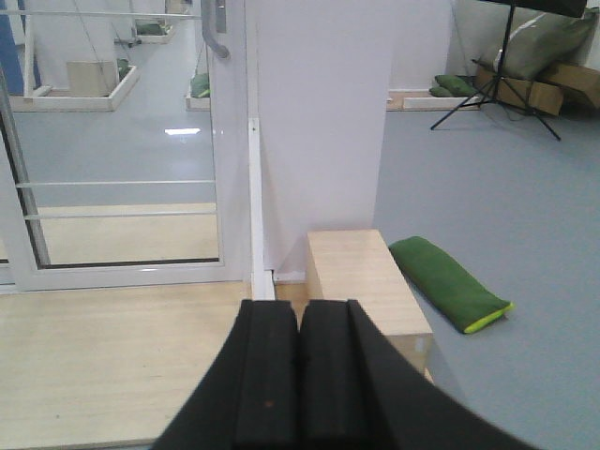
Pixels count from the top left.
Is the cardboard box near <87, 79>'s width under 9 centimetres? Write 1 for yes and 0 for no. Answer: 0
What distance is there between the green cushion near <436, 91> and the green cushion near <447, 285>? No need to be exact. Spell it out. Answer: two hundred seventy-six centimetres
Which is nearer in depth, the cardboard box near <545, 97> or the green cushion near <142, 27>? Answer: the green cushion
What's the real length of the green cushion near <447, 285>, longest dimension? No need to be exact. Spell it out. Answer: forty-six centimetres
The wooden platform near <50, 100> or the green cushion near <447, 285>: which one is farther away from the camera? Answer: the green cushion
